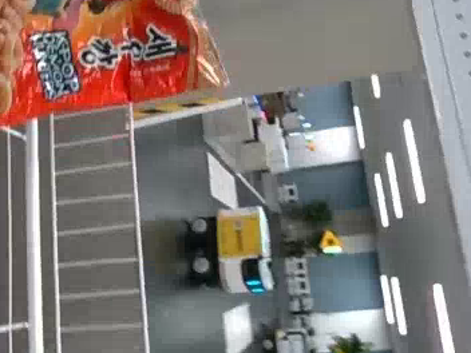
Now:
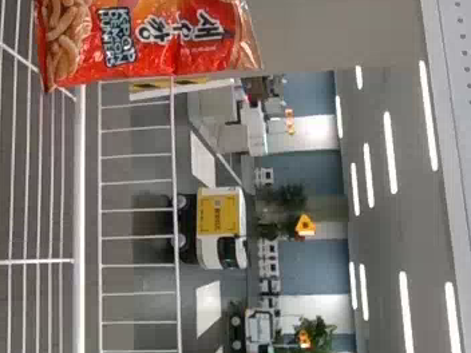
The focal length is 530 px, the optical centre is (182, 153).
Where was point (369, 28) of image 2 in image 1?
[377, 35]
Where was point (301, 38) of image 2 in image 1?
[306, 50]
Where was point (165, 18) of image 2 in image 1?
[111, 38]
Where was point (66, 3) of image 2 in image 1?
out of view
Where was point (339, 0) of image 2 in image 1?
[341, 9]
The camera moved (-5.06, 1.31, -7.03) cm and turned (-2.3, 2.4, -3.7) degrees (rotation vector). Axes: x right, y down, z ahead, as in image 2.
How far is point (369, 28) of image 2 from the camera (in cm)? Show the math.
In image 1: (377, 35)
Lens distortion: small
Corrected for the turn = (377, 35) rotated by (2.3, -2.4, 3.7) degrees = (362, 26)
Disparity in x = 362 − 369 = -7 px, too small to triangulate
Estimated depth ≈ 186.7 cm
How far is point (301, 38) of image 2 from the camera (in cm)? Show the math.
In image 1: (306, 50)
Lens distortion: small
Corrected for the turn = (306, 50) rotated by (2.3, -2.4, 3.7) degrees = (291, 36)
Disparity in x = 291 − 301 = -10 px
Pixels from centre = 291 − 182 = 109 px
Depth = (focal length × move right − pixels from centre × move ahead) ÷ disparity = (530 × (-5.06) − 109 × (-7.03)) ÷ (-10) = (-2681.8 − (-766.27)) ÷ (-10) = -1915.53 ÷ (-10) = 191.6 cm
